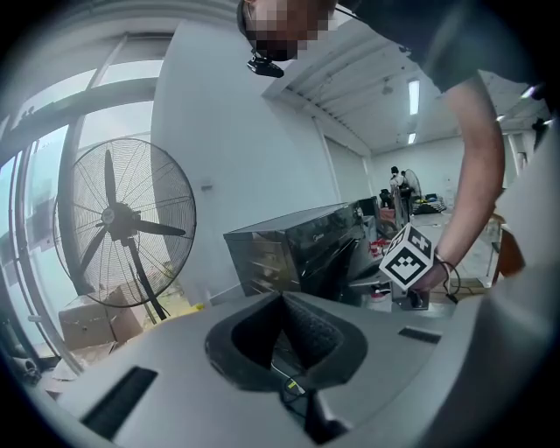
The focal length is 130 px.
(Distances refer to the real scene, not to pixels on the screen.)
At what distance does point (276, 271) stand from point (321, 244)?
158 mm

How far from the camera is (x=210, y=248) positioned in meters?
0.910

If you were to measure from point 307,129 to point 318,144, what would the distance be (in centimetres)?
40.8

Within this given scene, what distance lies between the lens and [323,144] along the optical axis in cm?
248.6

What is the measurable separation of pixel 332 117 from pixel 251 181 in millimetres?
3521

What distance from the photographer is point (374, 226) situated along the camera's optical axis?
64.54 inches

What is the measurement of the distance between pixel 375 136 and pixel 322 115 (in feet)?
9.199

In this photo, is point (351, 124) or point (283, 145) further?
point (351, 124)

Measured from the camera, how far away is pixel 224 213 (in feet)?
3.324

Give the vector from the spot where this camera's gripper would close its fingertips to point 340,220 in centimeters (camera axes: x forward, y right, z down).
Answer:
(36.4, 23.1, -7.2)

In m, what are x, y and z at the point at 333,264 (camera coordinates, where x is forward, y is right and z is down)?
(0.417, 0.189, 0.135)

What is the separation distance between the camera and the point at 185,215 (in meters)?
0.522

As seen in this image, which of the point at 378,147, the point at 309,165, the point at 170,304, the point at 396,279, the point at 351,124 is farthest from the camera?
the point at 378,147

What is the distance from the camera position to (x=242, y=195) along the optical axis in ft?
3.750

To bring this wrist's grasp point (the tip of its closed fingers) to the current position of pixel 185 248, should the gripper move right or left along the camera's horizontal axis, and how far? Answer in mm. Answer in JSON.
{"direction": "left", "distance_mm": 406}

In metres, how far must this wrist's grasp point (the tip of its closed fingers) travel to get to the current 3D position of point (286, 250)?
0.206

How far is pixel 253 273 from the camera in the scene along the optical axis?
0.489 m

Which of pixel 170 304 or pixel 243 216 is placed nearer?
pixel 170 304

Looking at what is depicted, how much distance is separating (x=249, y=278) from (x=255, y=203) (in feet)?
2.725

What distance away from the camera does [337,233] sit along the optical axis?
1.472 feet

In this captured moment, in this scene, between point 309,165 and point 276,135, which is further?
point 309,165

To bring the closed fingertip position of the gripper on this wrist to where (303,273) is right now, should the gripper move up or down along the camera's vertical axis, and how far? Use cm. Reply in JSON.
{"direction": "down", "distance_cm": 7.1}

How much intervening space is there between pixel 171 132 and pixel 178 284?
3.673 ft

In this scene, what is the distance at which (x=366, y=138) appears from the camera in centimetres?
396.4

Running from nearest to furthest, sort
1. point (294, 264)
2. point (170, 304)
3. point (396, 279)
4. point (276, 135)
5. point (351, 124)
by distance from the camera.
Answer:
1. point (396, 279)
2. point (294, 264)
3. point (170, 304)
4. point (276, 135)
5. point (351, 124)

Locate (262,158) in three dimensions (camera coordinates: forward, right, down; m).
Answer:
(1.342, -0.162, -0.718)

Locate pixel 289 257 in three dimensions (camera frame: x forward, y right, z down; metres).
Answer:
(0.315, 0.028, 0.080)
